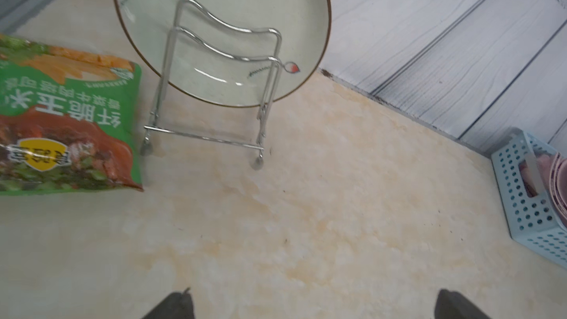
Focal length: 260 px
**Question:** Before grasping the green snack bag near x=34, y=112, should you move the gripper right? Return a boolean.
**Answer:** False

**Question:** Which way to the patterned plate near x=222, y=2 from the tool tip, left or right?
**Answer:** Left.

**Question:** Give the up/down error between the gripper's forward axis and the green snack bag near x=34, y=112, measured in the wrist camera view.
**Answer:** Up: 25 mm.

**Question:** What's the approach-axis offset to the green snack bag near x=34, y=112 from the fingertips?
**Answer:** 119 mm.

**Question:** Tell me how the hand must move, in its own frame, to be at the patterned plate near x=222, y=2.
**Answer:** Left: 71 mm / up: 91 mm / forward: 190 mm.

